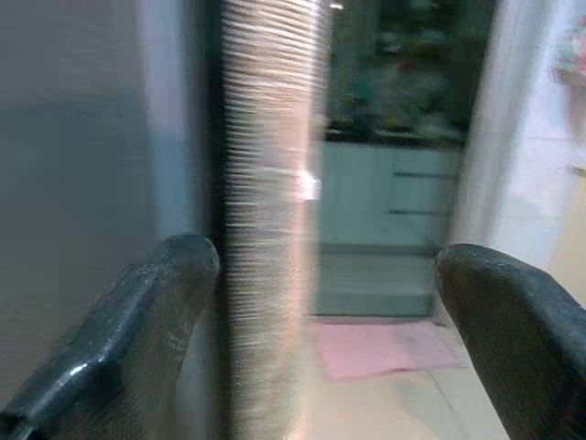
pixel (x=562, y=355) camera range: 5.8 centimetres
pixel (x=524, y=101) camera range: 110.5 centimetres
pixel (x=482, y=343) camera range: 7.8 centimetres
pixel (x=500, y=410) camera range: 7.2 centimetres
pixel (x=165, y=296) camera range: 7.1 centimetres
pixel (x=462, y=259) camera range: 9.2 centimetres
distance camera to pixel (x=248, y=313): 12.6 centimetres
